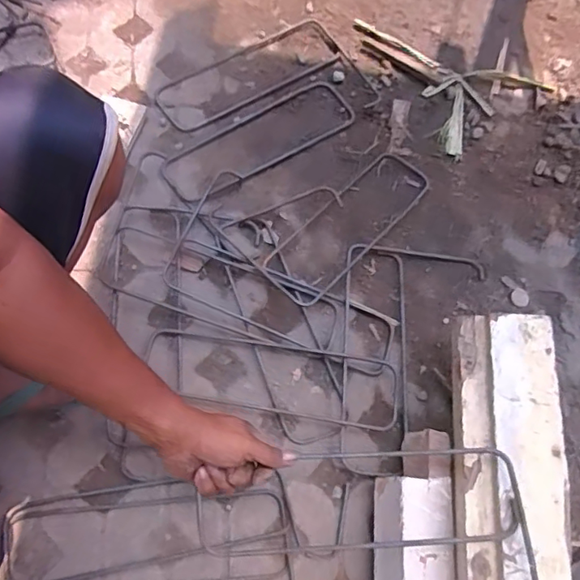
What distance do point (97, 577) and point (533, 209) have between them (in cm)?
85.9

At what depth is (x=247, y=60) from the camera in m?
0.966

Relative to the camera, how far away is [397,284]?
836 millimetres

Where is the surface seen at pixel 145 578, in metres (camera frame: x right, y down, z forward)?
(-0.176, 0.353, 0.603)

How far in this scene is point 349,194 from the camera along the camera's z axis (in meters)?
0.893

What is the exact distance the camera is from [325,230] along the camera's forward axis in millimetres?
852

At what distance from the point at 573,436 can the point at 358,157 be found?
21.48 inches

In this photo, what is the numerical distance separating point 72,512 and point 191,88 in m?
0.687

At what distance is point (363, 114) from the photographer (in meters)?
0.954

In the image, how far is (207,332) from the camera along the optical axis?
29.31 inches

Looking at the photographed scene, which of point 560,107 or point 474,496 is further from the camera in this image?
point 560,107

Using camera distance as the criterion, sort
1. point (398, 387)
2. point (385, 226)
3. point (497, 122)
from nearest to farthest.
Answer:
point (398, 387), point (385, 226), point (497, 122)

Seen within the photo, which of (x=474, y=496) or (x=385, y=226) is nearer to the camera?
(x=474, y=496)

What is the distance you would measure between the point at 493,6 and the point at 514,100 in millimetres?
243

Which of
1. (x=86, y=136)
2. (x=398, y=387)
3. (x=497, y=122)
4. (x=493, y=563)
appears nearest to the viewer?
(x=86, y=136)

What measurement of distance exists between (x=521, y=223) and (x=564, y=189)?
0.360 ft

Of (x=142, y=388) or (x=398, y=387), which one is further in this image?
(x=398, y=387)

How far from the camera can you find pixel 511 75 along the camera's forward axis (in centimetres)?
103.1

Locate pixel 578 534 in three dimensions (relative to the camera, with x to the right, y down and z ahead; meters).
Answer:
(0.392, 0.335, 0.710)

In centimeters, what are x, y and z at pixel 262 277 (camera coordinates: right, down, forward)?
(-4.2, -1.5, 78.0)

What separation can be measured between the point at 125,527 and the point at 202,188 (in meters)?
0.505

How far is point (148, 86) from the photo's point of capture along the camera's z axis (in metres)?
0.904

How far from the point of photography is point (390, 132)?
0.946 metres
